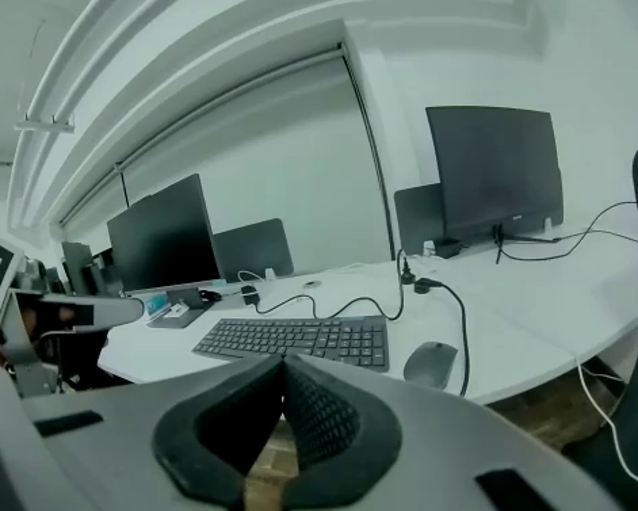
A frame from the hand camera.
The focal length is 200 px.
Prompt: Point to a mouse. Return JSON.
Response: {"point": [432, 363]}

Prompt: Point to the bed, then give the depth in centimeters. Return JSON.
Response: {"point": null, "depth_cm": null}

